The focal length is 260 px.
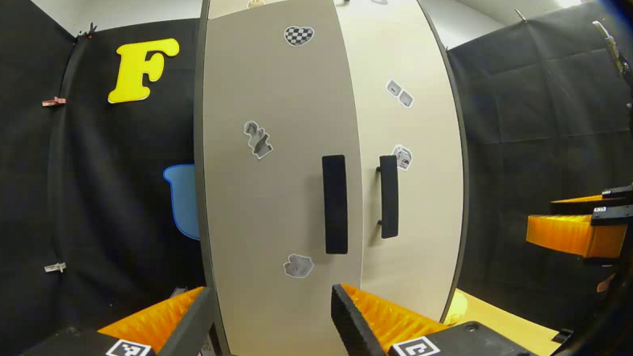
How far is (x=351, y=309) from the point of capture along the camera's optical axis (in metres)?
0.12

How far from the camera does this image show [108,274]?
0.72 metres

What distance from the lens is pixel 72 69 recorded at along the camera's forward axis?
2.064ft

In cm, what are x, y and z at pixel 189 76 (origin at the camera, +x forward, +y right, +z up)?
(88.4, -50.8, 47.6)

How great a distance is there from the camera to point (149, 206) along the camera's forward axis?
826 mm

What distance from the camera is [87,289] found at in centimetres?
64.4

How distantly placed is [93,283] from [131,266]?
0.714 ft

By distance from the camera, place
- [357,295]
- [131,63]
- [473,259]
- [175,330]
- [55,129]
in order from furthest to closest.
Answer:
1. [473,259]
2. [131,63]
3. [55,129]
4. [357,295]
5. [175,330]

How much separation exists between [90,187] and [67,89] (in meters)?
0.51

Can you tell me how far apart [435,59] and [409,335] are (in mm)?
581

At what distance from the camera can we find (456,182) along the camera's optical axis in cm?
47.2

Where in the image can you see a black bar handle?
[335,205]

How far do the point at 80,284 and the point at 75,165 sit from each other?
573 mm

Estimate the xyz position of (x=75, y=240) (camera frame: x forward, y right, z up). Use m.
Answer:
(0.647, -0.920, -0.302)

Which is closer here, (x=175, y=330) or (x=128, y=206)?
(x=175, y=330)

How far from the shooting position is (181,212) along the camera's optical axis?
875 millimetres

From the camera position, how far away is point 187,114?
2.901 ft

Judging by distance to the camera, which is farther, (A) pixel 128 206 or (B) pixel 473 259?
(B) pixel 473 259
